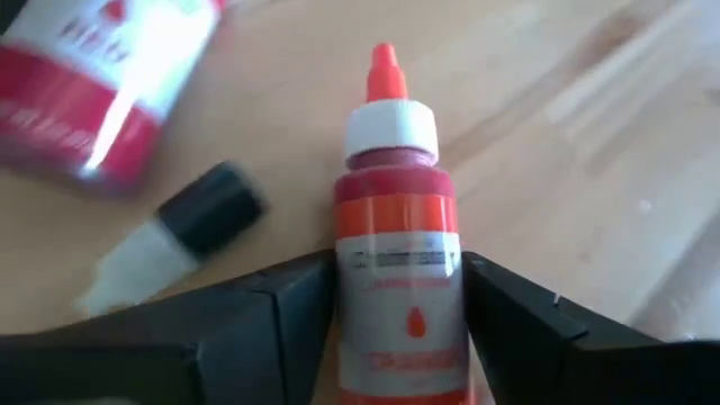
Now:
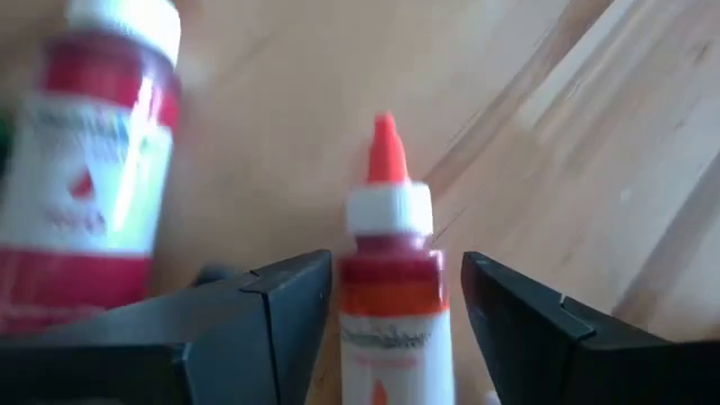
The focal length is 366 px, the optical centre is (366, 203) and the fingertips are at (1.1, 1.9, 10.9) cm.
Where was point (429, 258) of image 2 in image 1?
[440, 172]
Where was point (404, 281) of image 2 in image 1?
[414, 193]
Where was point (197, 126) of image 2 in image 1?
[232, 41]
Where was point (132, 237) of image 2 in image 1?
[151, 94]
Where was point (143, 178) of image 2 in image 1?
[178, 39]
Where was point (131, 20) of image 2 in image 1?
out of view
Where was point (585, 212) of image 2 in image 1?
[604, 215]
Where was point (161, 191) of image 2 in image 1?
[188, 73]
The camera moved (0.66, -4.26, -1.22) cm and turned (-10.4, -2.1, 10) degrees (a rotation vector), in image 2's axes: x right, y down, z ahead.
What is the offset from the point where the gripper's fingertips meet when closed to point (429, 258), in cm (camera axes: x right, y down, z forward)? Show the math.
Same point in image 1: (440, 172)
Lens distortion: small
Without the rotation = (440, 172) rotated by (10.4, 2.1, -10) degrees = (444, 89)
Parallax in y = 89 - 258 = -169 px
Pixels from centre = 89 - 203 = -114 px
Depth = (focal length · move down - pixels from centre · move ahead) / parallax = (366 · (-4.26) - (-114) · (-1.22)) / (-169) = (-1559.16 - 139.08) / (-169) = -1698.24 / (-169) = 10.0 cm
Right of the camera = (x - centre x) · depth / focal length = (429 - 366) · 10.0 / 366 = 1.7 cm
Down from the camera = (y - centre y) · depth / focal length = (258 - 203) · 10.0 / 366 = 1.5 cm
Offset = (right, down, depth) - fingertips = (1.7, 1.5, 10.0) - (1.1, 1.9, 10.9) = (0.6, -0.4, -0.9) cm
Between the fingers? yes
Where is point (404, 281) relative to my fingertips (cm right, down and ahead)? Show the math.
Same point in image 1: (414, 193)
Lens distortion: small
Without the rotation = (414, 193) rotated by (10.4, 2.1, -10) degrees = (421, 116)
Parallax in y = 116 - 281 = -165 px
Pixels from centre = 116 - 203 = -87 px
Depth = (focal length · move down - pixels from centre · move ahead) / parallax = (366 · (-4.26) - (-87) · (-1.22)) / (-165) = (-1559.16 - 106.14) / (-165) = -1665.3 / (-165) = 10.1 cm
Right of the camera = (x - centre x) · depth / focal length = (404 - 366) · 10.1 / 366 = 1.0 cm
Down from the camera = (y - centre y) · depth / focal length = (281 - 203) · 10.1 / 366 = 2.2 cm
Offset = (right, down, depth) - fingertips = (1.0, 2.2, 10.1) - (1.1, 1.9, 10.9) = (-0.1, 0.3, -0.8) cm
Between the fingers? yes
